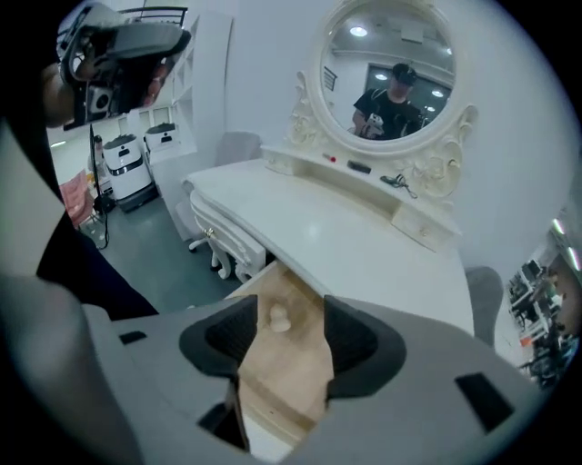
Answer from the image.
Give the depth of pixel (312,311) relative to the camera.
1. 28.7 cm
2. 17.7 cm
3. 6.7 cm
4. 10.9 cm
-> 1
Give the depth of pixel (322,140) relative to the camera.
1. 10.4 cm
2. 22.2 cm
3. 101.3 cm
4. 47.5 cm
-> 4
Give the depth of pixel (331,197) relative to the camera.
1. 162.0 cm
2. 82.9 cm
3. 42.4 cm
4. 316.5 cm
-> 3
Give the depth of pixel (231,220) relative to the camera.
1. 17.2 cm
2. 110.2 cm
3. 59.4 cm
4. 32.0 cm
-> 4
Give the depth of pixel (326,178) relative to the camera.
1. 36.0 cm
2. 52.0 cm
-> 2
Give the depth of pixel (365,192) relative to the camera.
1. 43.6 cm
2. 27.1 cm
-> 1
How far apart are pixel (312,311) and pixel (331,197) in real space, point to point?
1. 33.4 cm
2. 72.7 cm
3. 15.4 cm
4. 7.1 cm
-> 1
Tell me how far into the scene pixel (386,229) sits, measured from the camera.
1. 16.0 cm
2. 33.3 cm
-> 2
